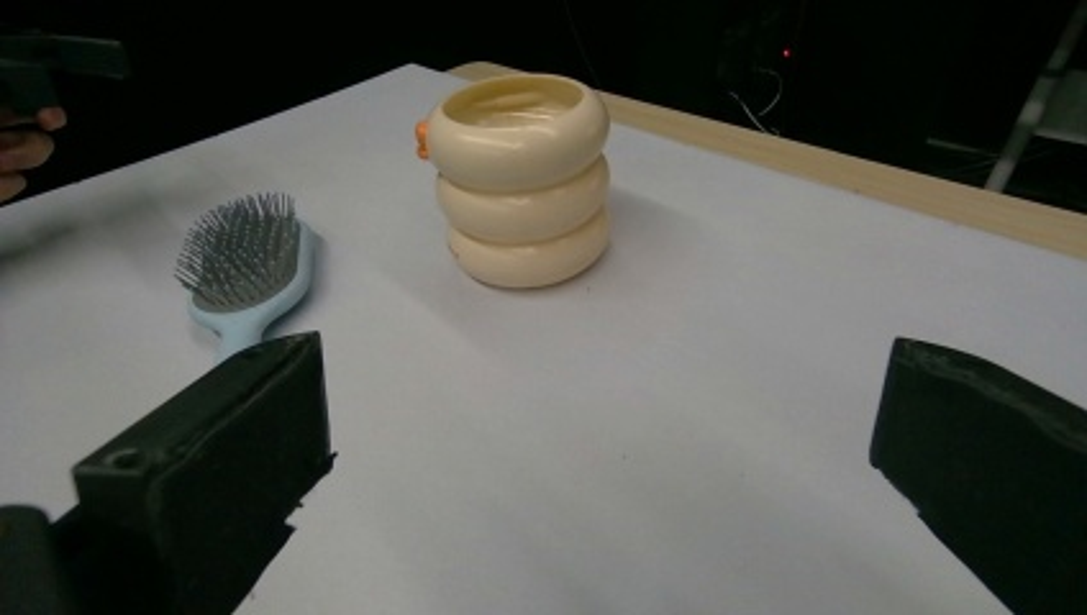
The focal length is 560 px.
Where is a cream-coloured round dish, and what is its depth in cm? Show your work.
Location: (526, 265)
Edge pixels: (459, 262), (607, 242)
Size in the image = sqrt((607 - 459)^2 + (262 - 242)^2) = 149 px
Physical size ≈ 8.8 cm
Distance from the camera = focal length * physical size / size in the image = 560 * 8.8 / 149 = 33.1 cm
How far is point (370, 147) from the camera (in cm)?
51.2
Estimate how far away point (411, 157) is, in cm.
48.6
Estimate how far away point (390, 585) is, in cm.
21.0
